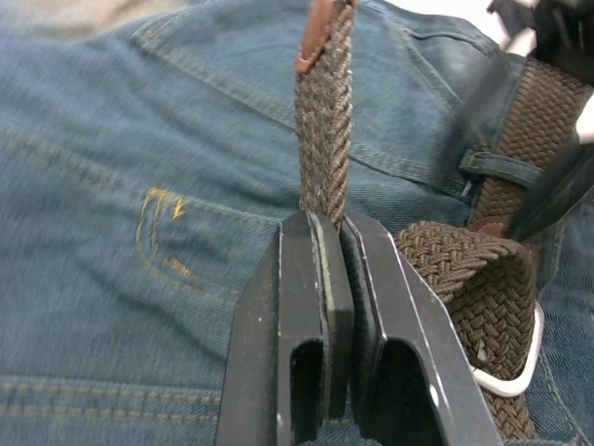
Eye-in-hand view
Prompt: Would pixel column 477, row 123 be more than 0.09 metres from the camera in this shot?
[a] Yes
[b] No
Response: a

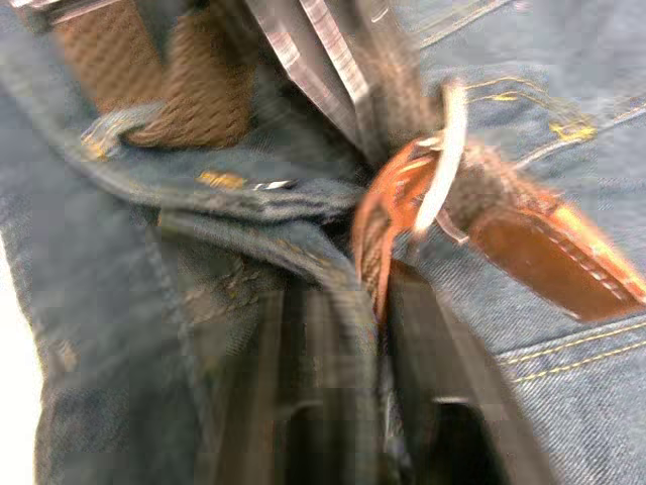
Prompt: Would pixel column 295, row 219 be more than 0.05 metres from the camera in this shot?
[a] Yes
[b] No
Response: a

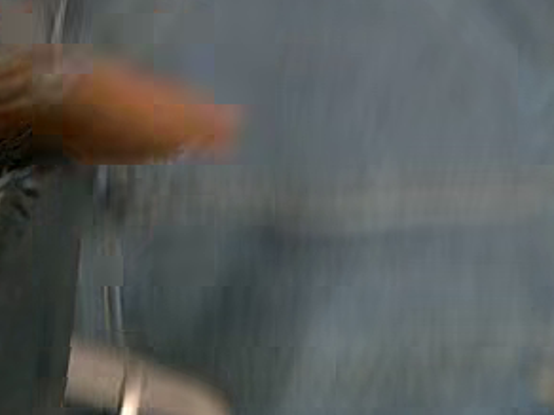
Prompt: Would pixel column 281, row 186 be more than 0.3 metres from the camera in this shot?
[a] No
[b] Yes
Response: a

